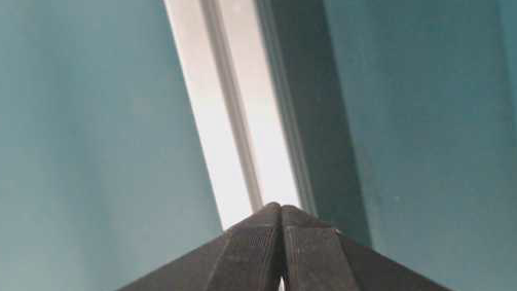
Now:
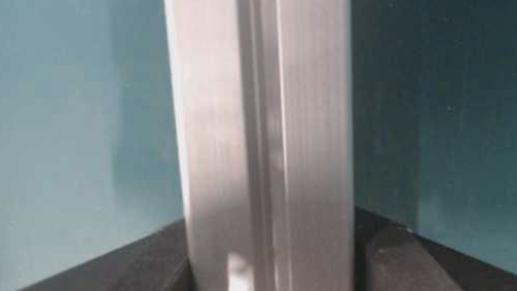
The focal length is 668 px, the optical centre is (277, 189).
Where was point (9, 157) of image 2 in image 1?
[99, 130]
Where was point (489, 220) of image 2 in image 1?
[390, 119]
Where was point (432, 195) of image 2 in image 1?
[352, 109]
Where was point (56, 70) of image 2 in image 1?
[118, 73]
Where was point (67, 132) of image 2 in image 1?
[129, 108]
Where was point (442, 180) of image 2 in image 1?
[356, 98]
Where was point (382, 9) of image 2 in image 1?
[297, 3]
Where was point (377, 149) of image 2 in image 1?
[312, 86]
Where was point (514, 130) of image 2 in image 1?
[391, 59]
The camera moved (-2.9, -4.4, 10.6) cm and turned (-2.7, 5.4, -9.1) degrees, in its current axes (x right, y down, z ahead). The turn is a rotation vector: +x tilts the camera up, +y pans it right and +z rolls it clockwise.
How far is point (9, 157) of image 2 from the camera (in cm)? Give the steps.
In image 1: (99, 130)
Lens distortion: small
Without the rotation = (99, 130) rotated by (2.7, -5.4, 9.1) degrees = (43, 62)
Parallax in y = 62 - 157 = -95 px
Pixels from centre = 62 - 189 = -127 px
Depth = (focal length * move down - pixels from centre * move ahead) / parallax = (668 * (-4.4) - (-127) * 10.6) / (-95) = (-2939.2 - (-1346.2)) / (-95) = -1593 / (-95) = 16.8 cm
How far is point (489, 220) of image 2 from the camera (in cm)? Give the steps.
In image 1: (390, 119)
Lens distortion: small
Without the rotation = (390, 119) rotated by (2.7, -5.4, 9.1) degrees = (339, 102)
Parallax in x = 339 - 489 = -150 px
Pixels from centre = 339 - 277 = 62 px
Depth = (focal length * move right - pixels from centre * move ahead) / parallax = (668 * (-2.9) - 62 * 10.6) / (-150) = (-1937.2 - 657.2) / (-150) = -2594.4 / (-150) = 17.3 cm
